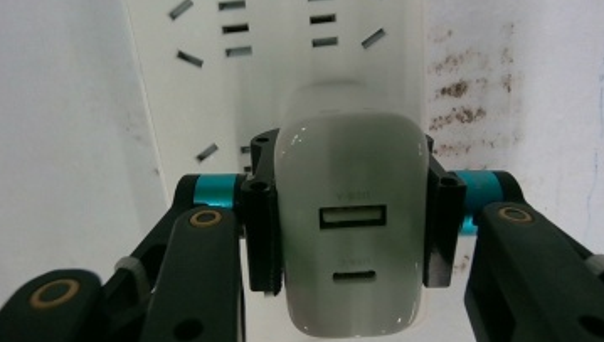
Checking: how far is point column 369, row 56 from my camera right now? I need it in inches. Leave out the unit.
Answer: 4.2
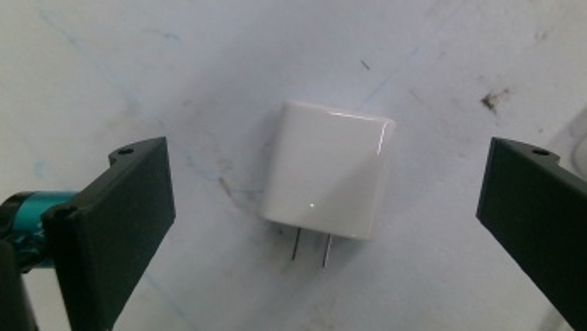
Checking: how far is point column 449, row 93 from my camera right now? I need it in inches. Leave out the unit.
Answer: 6.5
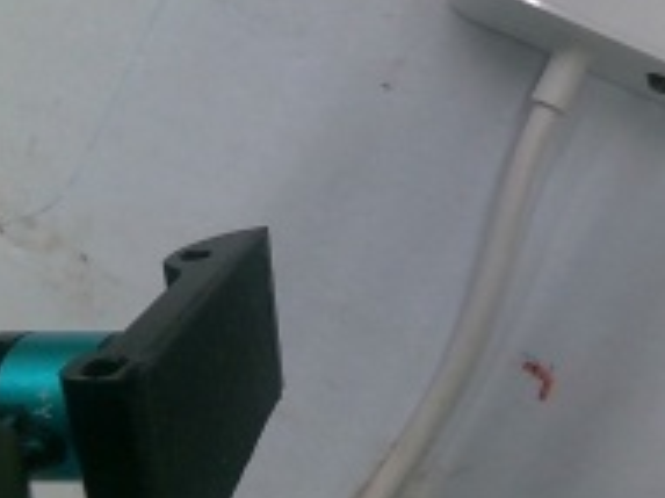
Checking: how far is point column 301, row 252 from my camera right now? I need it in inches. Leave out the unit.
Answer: 8.8
